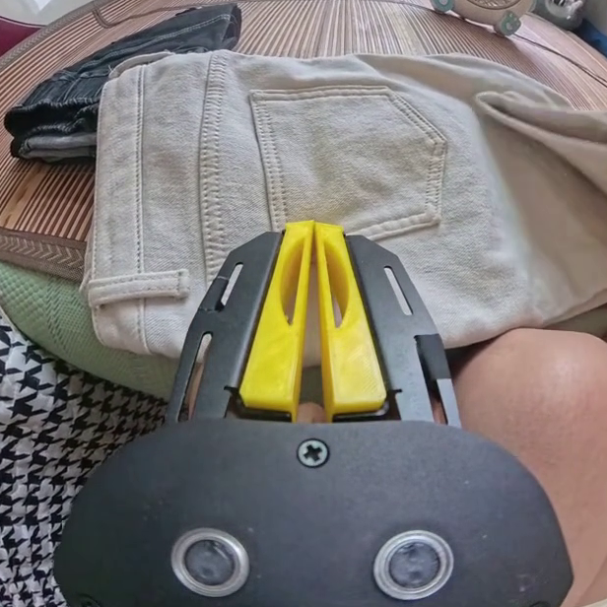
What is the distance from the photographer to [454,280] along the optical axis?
0.596 ft

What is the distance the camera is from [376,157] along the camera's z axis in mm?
195

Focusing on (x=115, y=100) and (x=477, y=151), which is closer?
(x=115, y=100)

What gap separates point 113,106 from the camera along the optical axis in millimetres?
165

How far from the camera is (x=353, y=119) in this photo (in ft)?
0.653

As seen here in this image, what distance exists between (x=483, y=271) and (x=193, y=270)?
0.674 ft

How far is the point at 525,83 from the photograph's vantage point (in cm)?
21.2

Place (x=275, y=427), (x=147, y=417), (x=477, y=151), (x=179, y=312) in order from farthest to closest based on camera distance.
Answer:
(x=147, y=417)
(x=477, y=151)
(x=179, y=312)
(x=275, y=427)

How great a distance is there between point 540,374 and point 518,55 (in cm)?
72.5

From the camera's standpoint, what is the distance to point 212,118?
0.183 m

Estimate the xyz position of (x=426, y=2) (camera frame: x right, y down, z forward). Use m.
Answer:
(0.353, -0.832, 0.422)

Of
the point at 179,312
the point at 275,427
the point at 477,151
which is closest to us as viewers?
the point at 275,427

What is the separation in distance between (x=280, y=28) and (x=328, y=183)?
0.419m

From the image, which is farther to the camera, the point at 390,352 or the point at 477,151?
the point at 477,151

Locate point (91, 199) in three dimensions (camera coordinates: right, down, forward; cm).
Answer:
(-21.9, -9.3, 22.1)

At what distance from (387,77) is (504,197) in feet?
0.572

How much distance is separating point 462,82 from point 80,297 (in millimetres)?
459

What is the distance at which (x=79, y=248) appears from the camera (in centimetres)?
20.5

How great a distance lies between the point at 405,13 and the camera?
0.366 m

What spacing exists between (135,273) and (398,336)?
0.534ft

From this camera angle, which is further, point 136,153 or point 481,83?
point 481,83

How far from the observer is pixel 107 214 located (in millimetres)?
168

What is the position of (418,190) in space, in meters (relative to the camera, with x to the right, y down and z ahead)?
(0.091, -0.086, 0.195)
